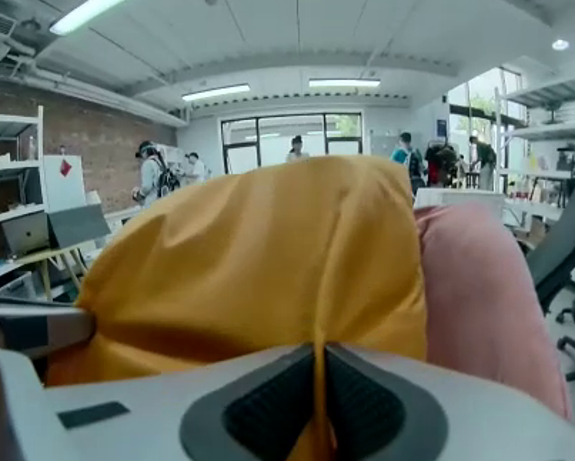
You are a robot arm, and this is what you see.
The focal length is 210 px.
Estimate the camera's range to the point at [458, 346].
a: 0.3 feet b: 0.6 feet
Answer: b
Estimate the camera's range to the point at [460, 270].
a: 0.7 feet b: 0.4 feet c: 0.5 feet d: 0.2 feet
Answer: a
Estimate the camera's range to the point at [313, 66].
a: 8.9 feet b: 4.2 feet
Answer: a
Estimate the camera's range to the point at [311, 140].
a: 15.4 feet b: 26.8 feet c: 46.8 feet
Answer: a
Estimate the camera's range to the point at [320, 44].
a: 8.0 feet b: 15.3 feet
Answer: a
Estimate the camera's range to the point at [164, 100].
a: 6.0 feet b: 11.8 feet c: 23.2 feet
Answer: b
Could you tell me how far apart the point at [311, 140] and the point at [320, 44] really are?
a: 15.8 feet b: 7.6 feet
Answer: b
